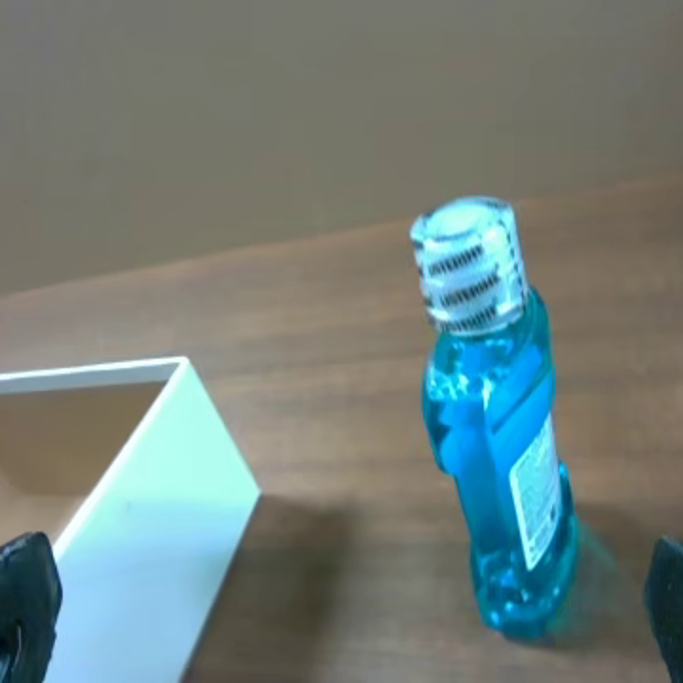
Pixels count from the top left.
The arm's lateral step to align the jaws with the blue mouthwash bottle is four centimetres right.
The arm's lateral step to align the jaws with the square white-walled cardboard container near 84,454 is seventeen centimetres left.
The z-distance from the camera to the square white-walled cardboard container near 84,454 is thirty-seven centimetres.
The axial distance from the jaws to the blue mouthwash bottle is nine centimetres.
